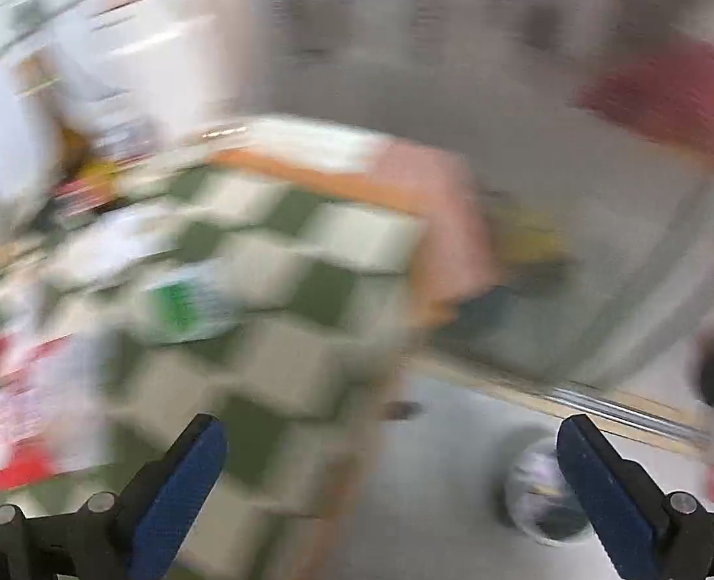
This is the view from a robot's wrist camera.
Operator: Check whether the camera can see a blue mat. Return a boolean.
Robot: false
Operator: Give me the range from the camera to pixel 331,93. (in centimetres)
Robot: 63.8 cm
